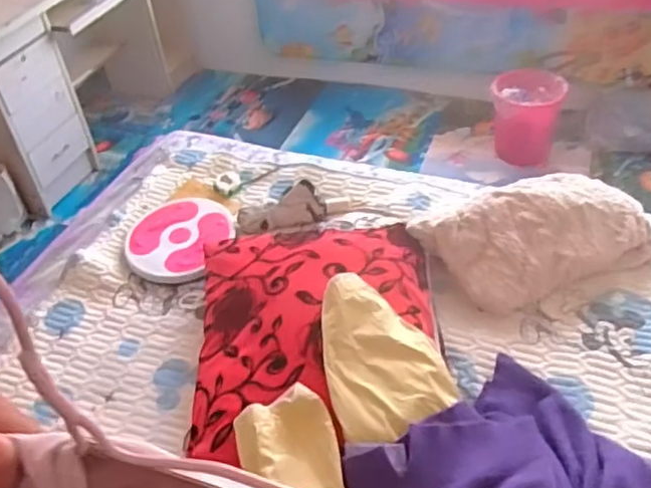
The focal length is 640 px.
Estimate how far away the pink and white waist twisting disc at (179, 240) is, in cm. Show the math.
Endpoints: (126, 236), (234, 236)
Real span ≈ 25.5 cm
Span in pixels = 234 - 126 = 108 px
Depth = focal length * real span / span in pixels = 640 * 25.5 / 108 = 151.1 cm
